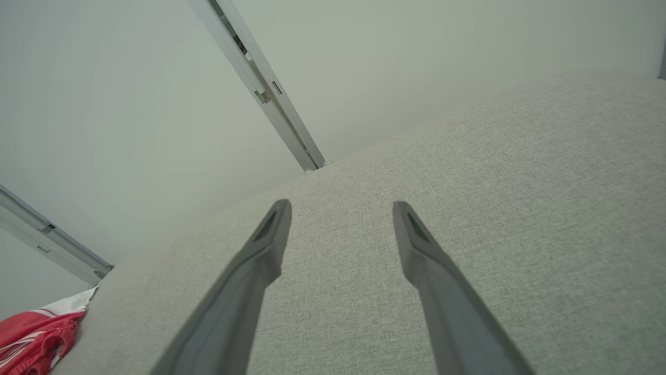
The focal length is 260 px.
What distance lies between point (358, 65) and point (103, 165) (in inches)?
32.76

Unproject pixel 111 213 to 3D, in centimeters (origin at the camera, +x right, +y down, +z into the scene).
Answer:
(-78.9, 9.7, 88.6)

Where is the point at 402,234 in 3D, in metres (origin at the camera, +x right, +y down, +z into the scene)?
(0.025, 0.017, 0.092)

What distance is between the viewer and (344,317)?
0.210 meters

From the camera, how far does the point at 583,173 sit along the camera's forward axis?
0.210 metres

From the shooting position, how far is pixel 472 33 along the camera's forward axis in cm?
58.3

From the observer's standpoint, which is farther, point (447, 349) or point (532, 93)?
point (532, 93)

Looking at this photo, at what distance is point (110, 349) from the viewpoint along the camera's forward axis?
0.327m

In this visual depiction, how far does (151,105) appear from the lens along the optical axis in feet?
2.232

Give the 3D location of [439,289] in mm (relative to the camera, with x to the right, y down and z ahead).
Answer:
(30, 29, 71)

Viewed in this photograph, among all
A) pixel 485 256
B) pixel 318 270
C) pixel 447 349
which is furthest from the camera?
pixel 318 270

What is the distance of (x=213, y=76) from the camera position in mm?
641

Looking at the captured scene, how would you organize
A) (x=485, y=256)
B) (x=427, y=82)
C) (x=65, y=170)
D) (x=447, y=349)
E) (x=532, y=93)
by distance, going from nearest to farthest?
(x=447, y=349)
(x=485, y=256)
(x=532, y=93)
(x=427, y=82)
(x=65, y=170)

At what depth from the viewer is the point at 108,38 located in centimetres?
59.1

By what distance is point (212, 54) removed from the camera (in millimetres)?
613

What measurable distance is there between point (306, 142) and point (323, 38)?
0.273m

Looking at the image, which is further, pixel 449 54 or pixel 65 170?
pixel 65 170

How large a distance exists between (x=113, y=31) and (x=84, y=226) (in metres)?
0.739

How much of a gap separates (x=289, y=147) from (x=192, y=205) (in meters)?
0.410

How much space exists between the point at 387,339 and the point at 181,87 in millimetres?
739

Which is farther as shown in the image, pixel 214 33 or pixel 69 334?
pixel 214 33

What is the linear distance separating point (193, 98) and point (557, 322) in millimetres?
792

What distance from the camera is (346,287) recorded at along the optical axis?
23.0 centimetres
